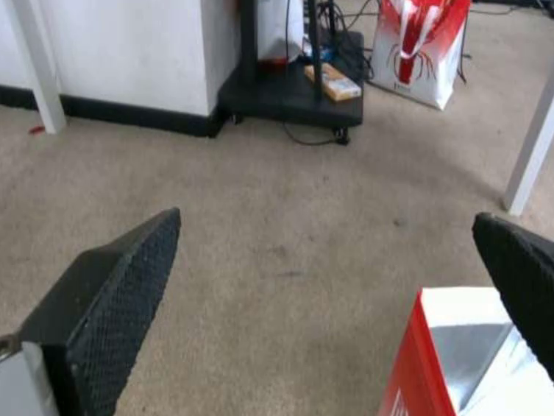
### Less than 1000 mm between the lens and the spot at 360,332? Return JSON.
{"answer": true}

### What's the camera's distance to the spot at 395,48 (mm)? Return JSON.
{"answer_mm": 1206}

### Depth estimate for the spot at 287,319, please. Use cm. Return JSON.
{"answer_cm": 61.1}

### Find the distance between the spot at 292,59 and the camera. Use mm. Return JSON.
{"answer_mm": 1155}

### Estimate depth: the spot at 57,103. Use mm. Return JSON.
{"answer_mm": 999}

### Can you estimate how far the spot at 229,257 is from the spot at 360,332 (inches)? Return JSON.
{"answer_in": 10.7}

